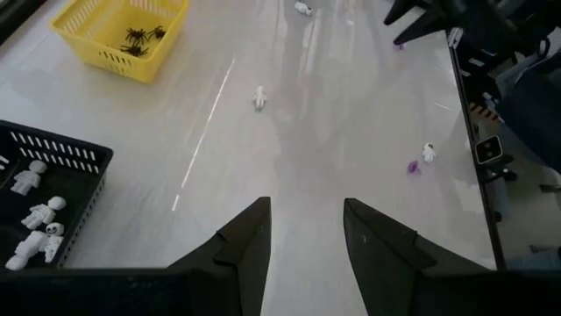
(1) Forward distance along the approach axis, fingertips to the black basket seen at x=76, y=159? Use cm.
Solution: 17.0
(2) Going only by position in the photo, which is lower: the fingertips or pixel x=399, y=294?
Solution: pixel x=399, y=294
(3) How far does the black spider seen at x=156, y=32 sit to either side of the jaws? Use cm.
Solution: left 19.8
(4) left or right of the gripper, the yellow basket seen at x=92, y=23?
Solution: left
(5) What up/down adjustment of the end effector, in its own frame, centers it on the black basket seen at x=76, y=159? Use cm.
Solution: down 4.0
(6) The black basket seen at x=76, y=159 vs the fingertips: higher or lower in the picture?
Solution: higher
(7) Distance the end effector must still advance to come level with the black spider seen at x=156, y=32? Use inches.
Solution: 14.0
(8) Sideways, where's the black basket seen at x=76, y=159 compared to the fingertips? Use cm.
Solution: left 21.9
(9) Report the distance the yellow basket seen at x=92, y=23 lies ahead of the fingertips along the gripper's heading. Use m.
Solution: 0.308
